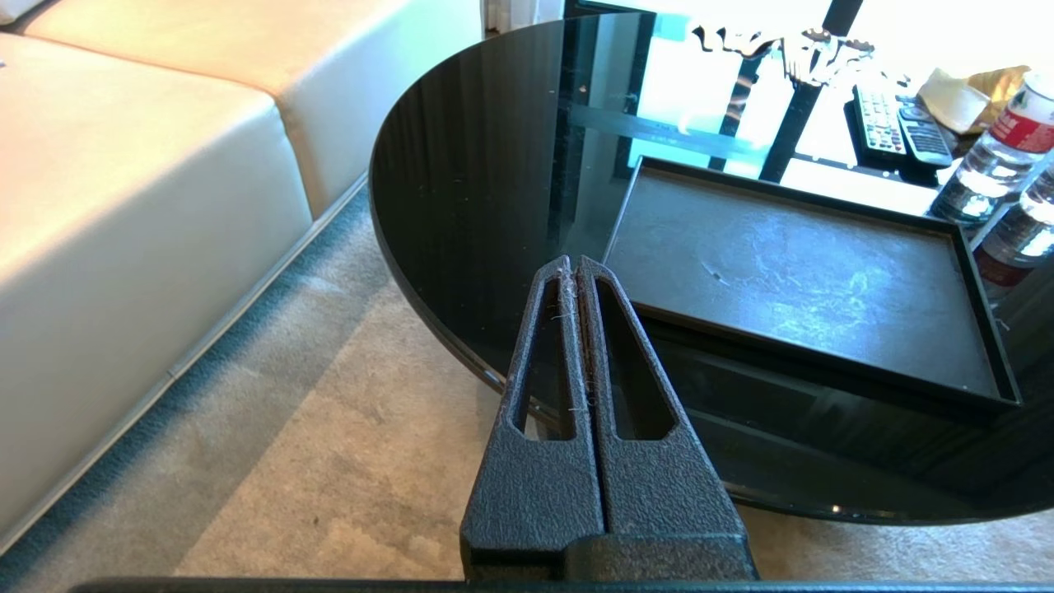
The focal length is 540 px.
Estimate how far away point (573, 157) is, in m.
0.666
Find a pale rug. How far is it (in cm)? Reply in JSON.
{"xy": [291, 472], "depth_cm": 83.8}
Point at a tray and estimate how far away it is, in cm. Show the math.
Position in the image: (828, 281)
Endpoints: (609, 243), (994, 328)
Size in the image = sqrt((994 - 609)^2 + (328 - 243)^2) = 394 px
Actual size ≈ 35.6 cm
Distance from the camera = focal length * actual size / size in the image = 540 * 35.6 / 394 = 48.8 cm
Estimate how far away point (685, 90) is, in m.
0.805
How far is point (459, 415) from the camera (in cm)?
91.7
